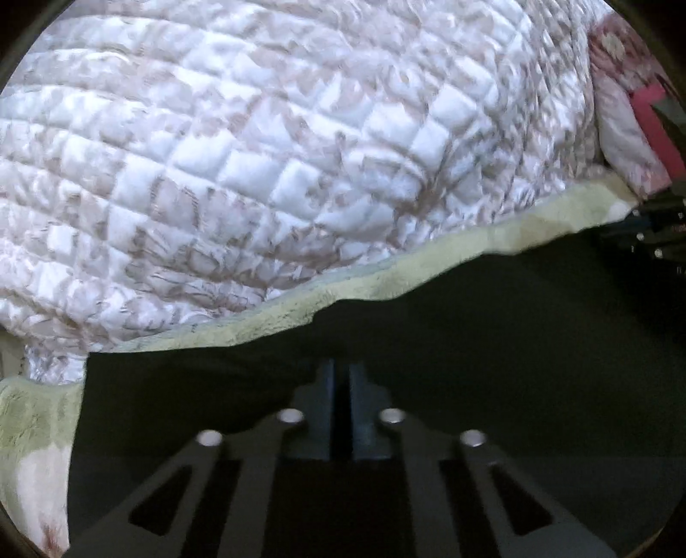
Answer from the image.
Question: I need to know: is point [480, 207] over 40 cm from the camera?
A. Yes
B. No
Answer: B

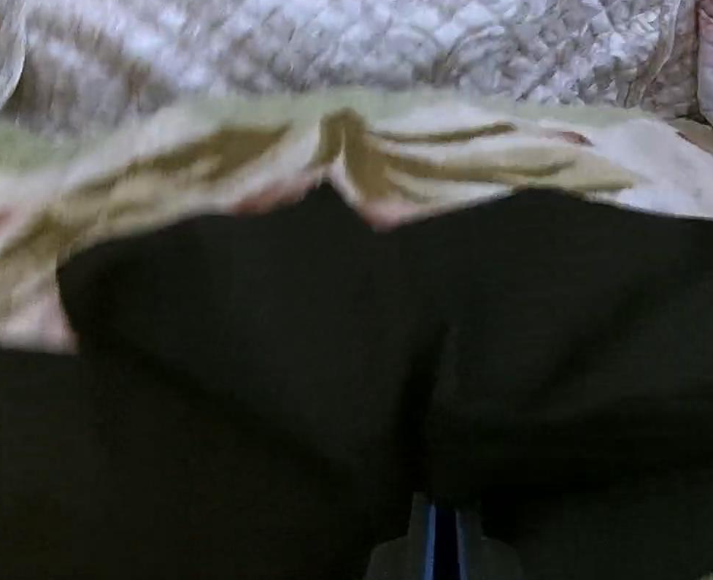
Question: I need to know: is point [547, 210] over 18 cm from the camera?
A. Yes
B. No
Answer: A

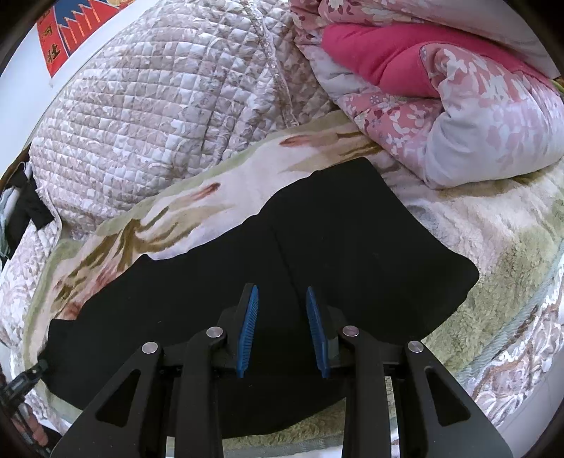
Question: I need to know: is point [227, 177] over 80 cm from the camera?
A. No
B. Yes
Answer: A

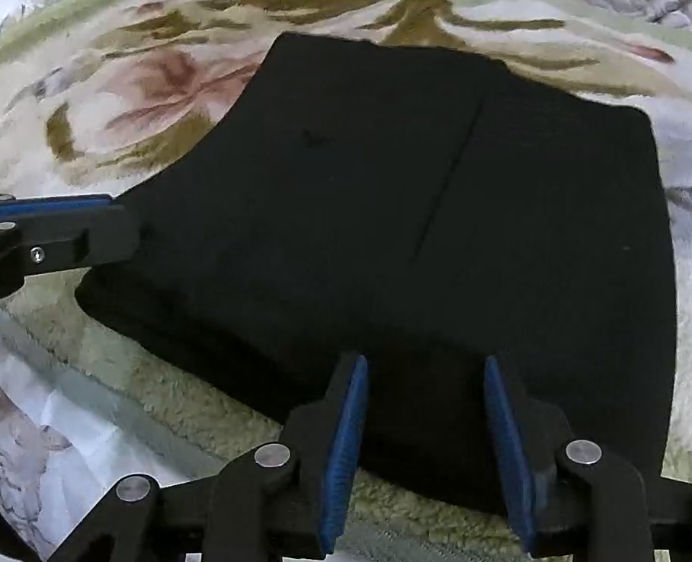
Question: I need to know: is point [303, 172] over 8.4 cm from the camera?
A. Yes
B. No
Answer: A

